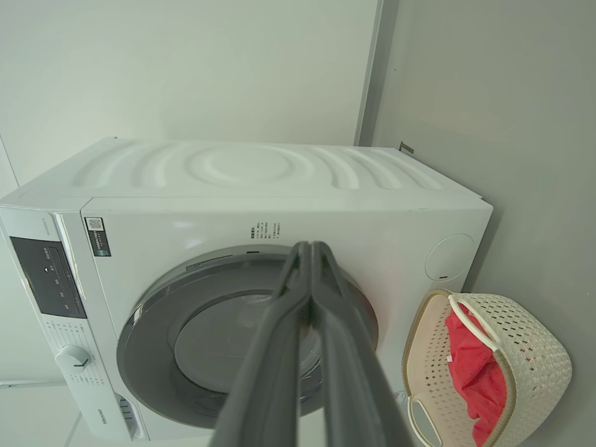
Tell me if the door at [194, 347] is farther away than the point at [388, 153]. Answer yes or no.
No

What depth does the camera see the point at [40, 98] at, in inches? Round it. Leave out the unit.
34

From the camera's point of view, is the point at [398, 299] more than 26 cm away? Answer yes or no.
Yes

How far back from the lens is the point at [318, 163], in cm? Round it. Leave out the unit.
67

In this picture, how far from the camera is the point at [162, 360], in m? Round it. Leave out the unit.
0.51

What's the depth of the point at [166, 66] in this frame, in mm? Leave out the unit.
875

